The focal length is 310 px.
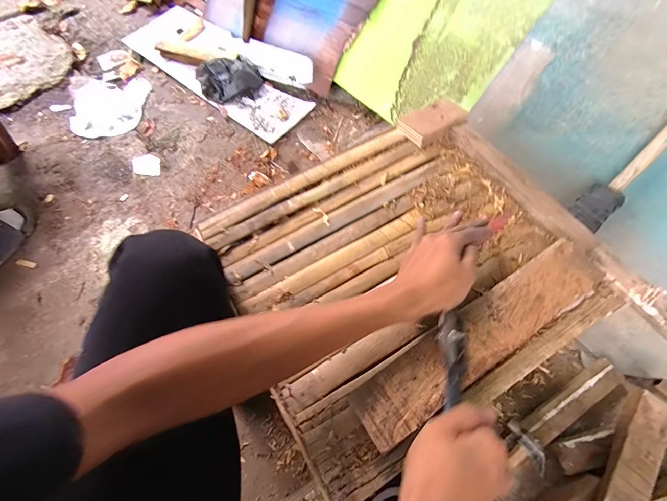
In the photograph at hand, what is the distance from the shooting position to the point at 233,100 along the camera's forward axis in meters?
1.07

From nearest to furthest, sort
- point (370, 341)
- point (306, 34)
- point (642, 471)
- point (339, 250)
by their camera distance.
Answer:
point (370, 341), point (339, 250), point (642, 471), point (306, 34)

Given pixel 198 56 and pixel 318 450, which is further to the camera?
pixel 198 56

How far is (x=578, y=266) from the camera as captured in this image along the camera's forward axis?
1.133 feet

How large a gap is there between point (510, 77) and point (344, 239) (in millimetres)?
630

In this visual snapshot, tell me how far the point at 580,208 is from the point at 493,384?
50.4 centimetres

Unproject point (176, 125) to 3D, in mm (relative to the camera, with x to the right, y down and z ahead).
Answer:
(-546, -434, 1086)

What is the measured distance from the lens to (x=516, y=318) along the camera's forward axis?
32.3cm

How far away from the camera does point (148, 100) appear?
1114 mm

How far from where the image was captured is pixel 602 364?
0.68 metres

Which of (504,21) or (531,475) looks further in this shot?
(504,21)

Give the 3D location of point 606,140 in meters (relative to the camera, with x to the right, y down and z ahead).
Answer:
(0.552, -0.221, 0.630)

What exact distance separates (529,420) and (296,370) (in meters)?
0.62

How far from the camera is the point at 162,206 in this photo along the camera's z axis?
3.066ft

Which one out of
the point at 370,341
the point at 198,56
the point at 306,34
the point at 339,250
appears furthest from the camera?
the point at 198,56

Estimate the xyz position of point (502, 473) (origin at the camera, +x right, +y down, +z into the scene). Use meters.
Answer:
(0.126, 0.166, 0.233)

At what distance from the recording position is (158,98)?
1.13 metres

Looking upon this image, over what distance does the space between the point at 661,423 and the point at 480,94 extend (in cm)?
76.4

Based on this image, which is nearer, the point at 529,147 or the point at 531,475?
the point at 531,475

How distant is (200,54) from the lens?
3.743 feet

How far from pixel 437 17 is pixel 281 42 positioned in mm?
560

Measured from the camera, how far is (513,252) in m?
0.40

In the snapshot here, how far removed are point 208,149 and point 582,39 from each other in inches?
39.40
